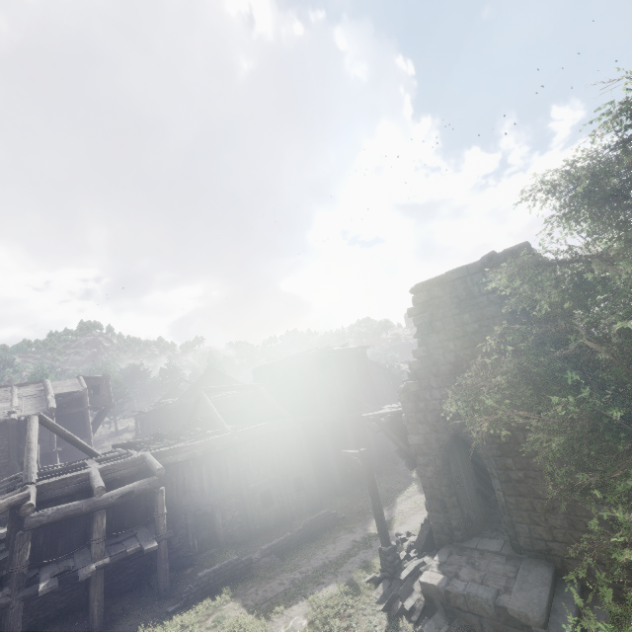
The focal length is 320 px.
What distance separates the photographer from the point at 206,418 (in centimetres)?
2562

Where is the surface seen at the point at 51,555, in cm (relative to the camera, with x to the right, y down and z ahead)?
(-1097, 994, 1312)

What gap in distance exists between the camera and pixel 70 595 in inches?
513

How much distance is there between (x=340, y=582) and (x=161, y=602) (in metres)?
7.37

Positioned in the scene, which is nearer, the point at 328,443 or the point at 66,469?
the point at 66,469

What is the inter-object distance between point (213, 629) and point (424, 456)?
9.41 metres

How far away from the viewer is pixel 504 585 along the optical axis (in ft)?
30.6

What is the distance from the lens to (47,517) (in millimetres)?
11820

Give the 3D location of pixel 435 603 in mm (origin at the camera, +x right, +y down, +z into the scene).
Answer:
(3723, 8931, 9805)

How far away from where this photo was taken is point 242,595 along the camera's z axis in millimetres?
12305

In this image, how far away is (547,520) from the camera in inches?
387

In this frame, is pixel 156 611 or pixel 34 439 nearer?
pixel 156 611

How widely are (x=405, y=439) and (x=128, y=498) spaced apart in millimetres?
12292

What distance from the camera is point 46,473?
1717 cm

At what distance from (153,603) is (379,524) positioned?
9777 mm

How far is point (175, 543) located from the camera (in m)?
15.7

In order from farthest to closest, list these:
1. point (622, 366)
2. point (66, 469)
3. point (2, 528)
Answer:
1. point (2, 528)
2. point (66, 469)
3. point (622, 366)

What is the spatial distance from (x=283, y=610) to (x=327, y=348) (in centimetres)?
1749

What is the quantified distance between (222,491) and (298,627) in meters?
8.86

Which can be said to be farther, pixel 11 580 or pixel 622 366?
pixel 11 580

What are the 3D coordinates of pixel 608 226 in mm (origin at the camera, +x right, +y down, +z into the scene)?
(4919, -1501, 5309)

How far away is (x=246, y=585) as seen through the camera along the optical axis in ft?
43.0

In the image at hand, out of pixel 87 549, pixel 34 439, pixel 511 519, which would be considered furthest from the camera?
pixel 34 439
